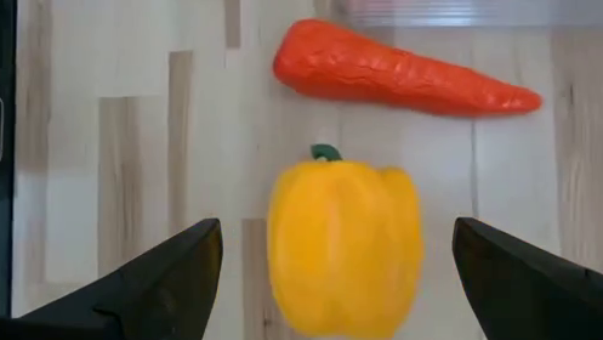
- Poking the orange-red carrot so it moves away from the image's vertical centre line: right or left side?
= left
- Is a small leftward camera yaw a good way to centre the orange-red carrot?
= no
